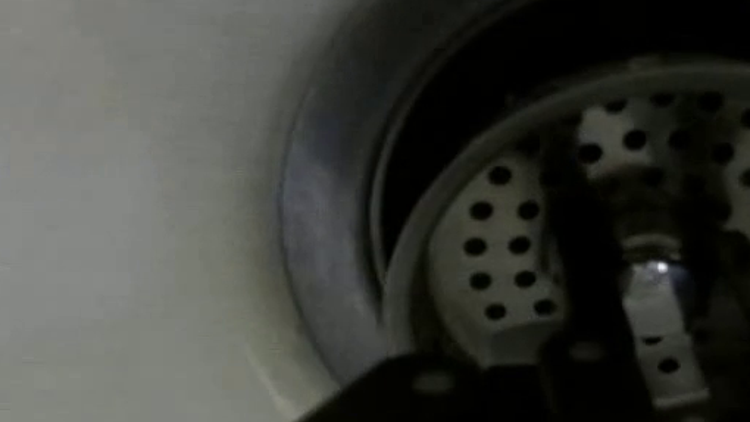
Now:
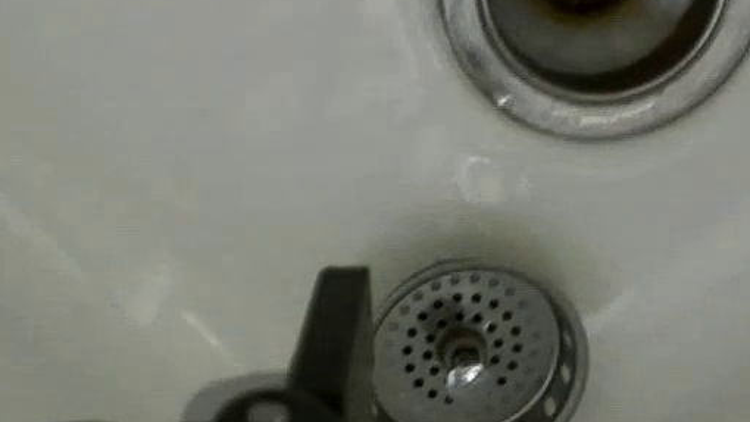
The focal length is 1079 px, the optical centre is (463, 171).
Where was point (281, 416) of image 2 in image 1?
on the gripper
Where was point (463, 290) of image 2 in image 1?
out of view
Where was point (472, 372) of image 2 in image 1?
out of view
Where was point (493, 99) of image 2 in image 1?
out of view
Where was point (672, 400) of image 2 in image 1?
out of view
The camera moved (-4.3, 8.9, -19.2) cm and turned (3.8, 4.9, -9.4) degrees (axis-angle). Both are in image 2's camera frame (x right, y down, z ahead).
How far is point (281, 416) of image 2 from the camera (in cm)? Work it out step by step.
Same point in image 1: it moves with the camera, so can't triangulate
Depth by eye ≈ 11.5 cm
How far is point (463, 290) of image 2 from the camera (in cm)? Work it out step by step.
Same point in image 1: out of view, so can't triangulate
Depth by eye ≈ 38.8 cm
